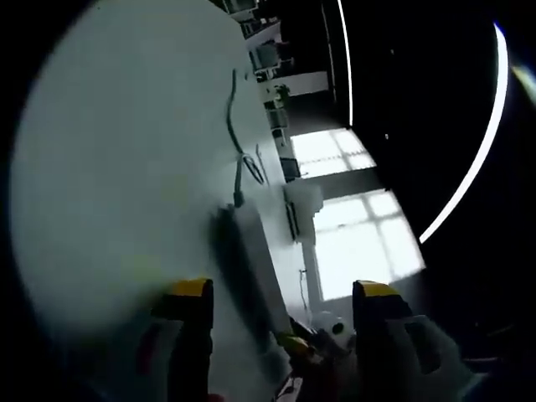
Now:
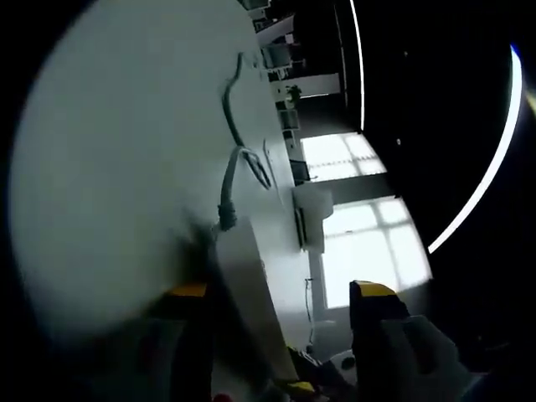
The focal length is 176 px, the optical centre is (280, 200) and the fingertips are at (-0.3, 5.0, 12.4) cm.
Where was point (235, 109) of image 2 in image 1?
[234, 122]
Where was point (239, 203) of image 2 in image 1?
[242, 196]
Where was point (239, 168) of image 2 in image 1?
[242, 171]
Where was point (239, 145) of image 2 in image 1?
[240, 152]
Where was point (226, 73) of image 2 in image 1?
[226, 92]
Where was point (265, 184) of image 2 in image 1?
[260, 182]
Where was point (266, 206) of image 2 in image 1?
[261, 201]
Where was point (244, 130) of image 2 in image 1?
[242, 138]
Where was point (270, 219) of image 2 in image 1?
[264, 214]
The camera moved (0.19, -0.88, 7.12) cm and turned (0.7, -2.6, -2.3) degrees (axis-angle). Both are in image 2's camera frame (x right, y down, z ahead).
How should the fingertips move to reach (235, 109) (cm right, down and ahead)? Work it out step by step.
Match in image 1: (234, 122)
Lens distortion: too large to triangulate
Depth by eye ≈ 23.2 cm
Right of the camera ≈ -6.6 cm
Down from the camera ≈ -13.7 cm
Offset = (right, down, depth) - fingertips = (-6.6, -13.7, 23.2) - (-0.3, 5.0, 12.4) = (-6.3, -18.7, 10.8) cm
If I closed now, would that point be between the fingertips? no
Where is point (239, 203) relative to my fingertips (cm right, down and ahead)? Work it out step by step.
Match in image 1: (242, 196)
Lens distortion: too large to triangulate
Depth by eye ≈ 20.6 cm
Right of the camera = (x - centre x) · depth / focal length = (239 - 280) · 20.6 / 176 = -4.8 cm
Down from the camera = (y - centre y) · depth / focal length = (203 - 200) · 20.6 / 176 = 0.4 cm
Offset = (right, down, depth) - fingertips = (-4.8, 0.4, 20.6) - (-0.3, 5.0, 12.4) = (-4.5, -4.6, 8.2) cm
If I closed now, would that point be between the fingertips? no
